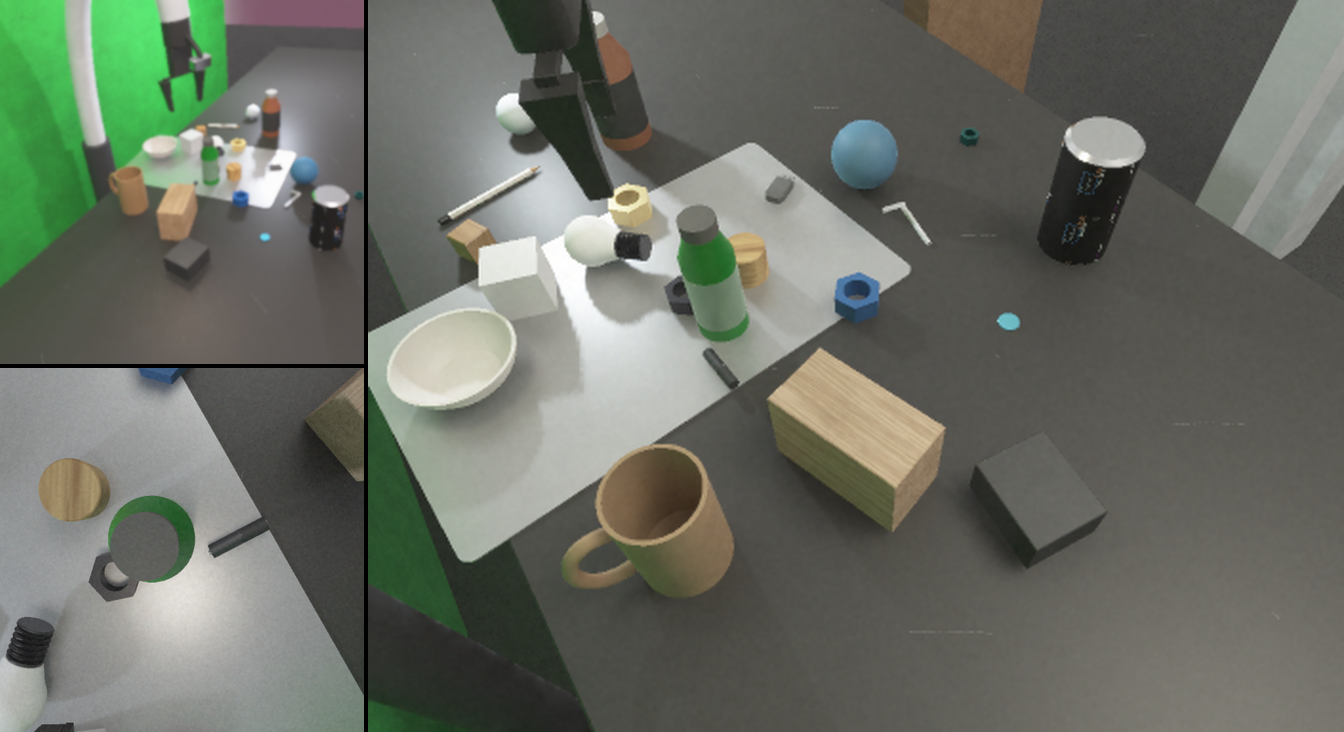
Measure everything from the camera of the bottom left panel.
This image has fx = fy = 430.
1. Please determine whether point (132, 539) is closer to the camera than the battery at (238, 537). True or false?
true
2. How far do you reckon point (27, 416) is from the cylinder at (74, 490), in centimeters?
approximately 7.5 centimeters
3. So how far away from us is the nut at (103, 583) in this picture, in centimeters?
approximately 30.2 centimeters
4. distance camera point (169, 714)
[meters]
approximately 0.326 meters
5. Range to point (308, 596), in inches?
approximately 12.5 inches
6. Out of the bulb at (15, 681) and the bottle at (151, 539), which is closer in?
the bottle
